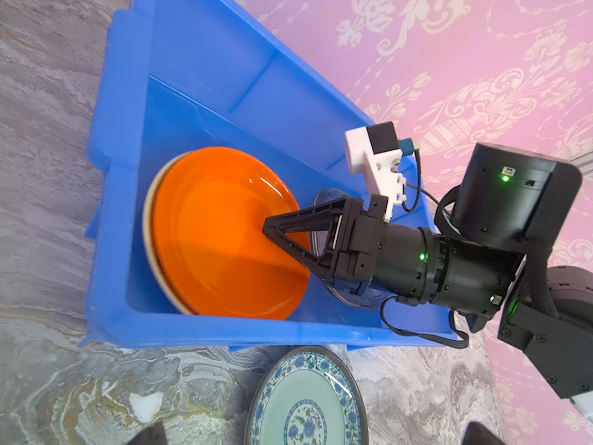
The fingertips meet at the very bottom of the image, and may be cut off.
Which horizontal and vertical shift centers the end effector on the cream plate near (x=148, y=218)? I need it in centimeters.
left 11.5 cm; up 1.9 cm
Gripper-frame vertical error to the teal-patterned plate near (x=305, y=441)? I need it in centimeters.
down 17.6 cm
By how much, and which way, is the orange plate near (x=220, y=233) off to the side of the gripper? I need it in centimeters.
left 8.0 cm
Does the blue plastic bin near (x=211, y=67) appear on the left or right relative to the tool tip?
left
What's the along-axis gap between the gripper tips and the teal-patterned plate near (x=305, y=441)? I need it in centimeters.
~12.2 cm
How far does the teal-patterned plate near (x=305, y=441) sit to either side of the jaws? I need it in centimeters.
left 0.8 cm
